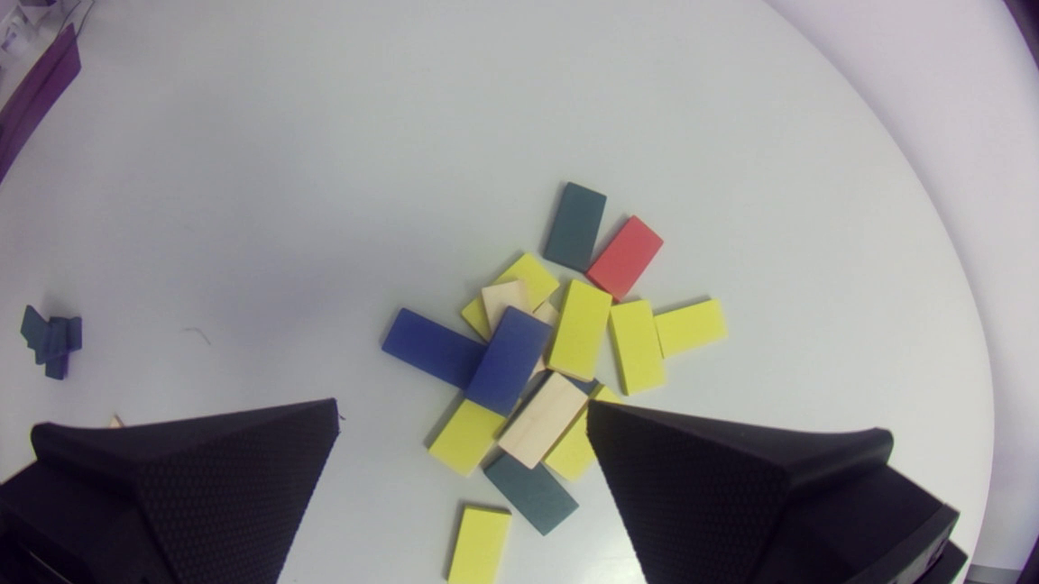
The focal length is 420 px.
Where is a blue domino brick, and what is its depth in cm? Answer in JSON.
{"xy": [421, 343], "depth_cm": 17.7}
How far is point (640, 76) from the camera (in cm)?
21.6
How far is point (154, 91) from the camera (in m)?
0.220
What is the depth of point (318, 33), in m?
0.223
